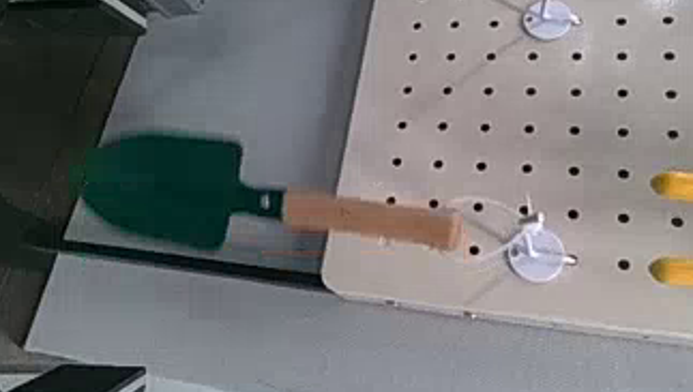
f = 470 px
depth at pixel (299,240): 35.5 centimetres
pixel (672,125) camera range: 28.1 centimetres
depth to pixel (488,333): 29.5 centimetres
